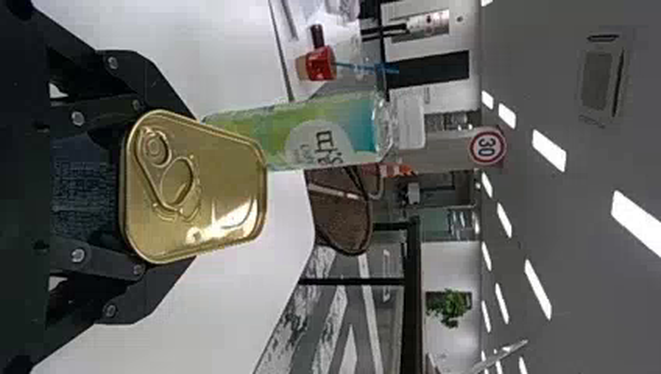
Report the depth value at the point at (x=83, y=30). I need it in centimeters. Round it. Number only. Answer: 20
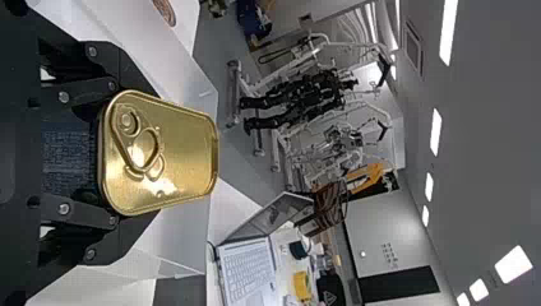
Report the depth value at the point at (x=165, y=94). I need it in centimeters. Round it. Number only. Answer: 50
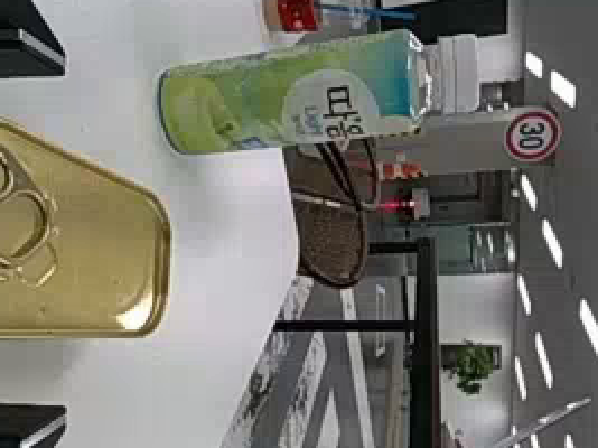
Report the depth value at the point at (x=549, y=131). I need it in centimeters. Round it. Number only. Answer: 431
